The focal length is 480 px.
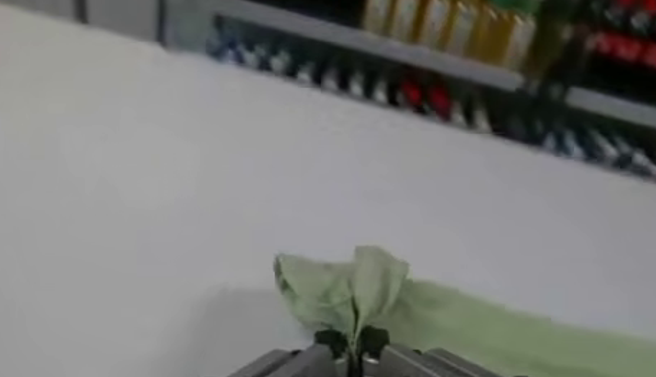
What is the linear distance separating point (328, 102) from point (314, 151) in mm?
112

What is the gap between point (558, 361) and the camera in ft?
0.97

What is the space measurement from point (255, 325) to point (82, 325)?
96mm

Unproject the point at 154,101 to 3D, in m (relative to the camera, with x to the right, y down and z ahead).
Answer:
(-0.172, -0.085, 0.473)

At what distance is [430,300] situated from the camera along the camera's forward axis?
32.3 cm

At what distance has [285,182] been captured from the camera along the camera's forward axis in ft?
1.34

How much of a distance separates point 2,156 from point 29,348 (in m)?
0.19

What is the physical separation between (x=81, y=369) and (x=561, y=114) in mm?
1531

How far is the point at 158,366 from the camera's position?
24.6 centimetres

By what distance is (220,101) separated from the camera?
1.638 feet

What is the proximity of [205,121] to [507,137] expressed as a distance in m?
0.99

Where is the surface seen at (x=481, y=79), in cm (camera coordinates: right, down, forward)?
(39.0, -27.4, 123.6)

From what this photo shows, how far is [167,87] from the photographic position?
0.50 m

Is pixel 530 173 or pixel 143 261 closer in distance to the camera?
pixel 143 261

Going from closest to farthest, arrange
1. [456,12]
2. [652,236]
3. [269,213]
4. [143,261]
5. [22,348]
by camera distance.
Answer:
[22,348] < [143,261] < [269,213] < [652,236] < [456,12]

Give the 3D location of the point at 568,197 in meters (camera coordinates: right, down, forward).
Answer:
(0.247, 0.010, 0.488)

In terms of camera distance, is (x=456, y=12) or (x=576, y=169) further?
(x=456, y=12)

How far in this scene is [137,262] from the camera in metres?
0.30

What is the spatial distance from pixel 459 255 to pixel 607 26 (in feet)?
3.50

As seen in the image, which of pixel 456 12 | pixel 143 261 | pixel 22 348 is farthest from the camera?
pixel 456 12

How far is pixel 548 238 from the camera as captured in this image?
0.42 m

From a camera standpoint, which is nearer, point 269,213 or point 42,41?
point 269,213

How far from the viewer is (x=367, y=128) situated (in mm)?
522
